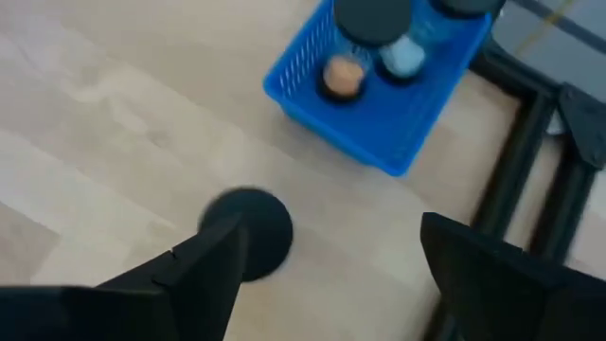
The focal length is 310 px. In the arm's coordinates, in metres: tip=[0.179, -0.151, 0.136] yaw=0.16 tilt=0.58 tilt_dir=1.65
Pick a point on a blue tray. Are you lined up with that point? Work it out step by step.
Blue tray: at (377, 127)
Spot straight below the gripper: (308, 232)
Error right in the picture ~ 0.061 m
Error up in the picture ~ 0.090 m
Picture right, in the arm's axes = (cos(yaw), sin(yaw)) = (cos(0.16), sin(0.16)) = (0.987, 0.159)
Picture up, in the arm's axes = (-sin(yaw), cos(yaw)) = (-0.159, 0.987)
Move = error right * picture right + error up * picture up = 0.061 * (0.987, 0.159) + 0.090 * (-0.159, 0.987) = (0.046, 0.099) m
Target = tip + move = (0.179, -0.151) + (0.046, 0.099) = (0.225, -0.052) m
Length of the move = sqrt(0.046**2 + 0.099**2) = 0.109 m
Lined up (within 0.02 m)? 0.109 >= 0.02, so no
